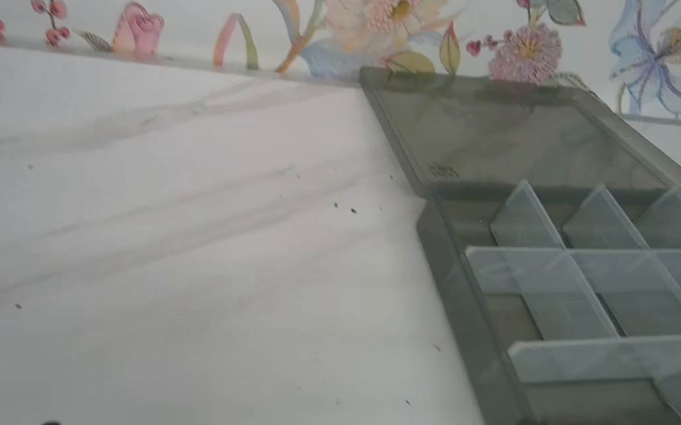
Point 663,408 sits 340 mm from the camera.
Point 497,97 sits 549 mm from the camera.
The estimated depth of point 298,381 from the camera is 283 mm.
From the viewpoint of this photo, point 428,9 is 497 mm away.
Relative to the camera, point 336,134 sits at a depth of 439 mm.
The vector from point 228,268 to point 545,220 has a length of 233 mm.
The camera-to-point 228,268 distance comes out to 317 mm.
